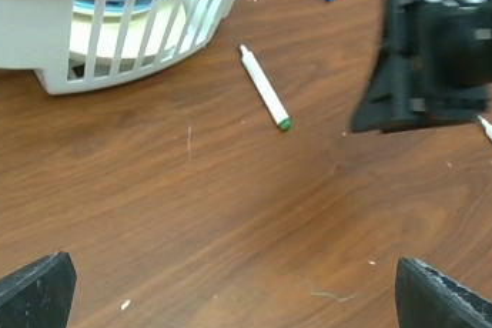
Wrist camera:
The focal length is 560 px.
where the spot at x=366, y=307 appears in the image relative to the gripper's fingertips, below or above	below
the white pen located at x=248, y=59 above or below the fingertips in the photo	above
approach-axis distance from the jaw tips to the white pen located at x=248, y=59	384mm
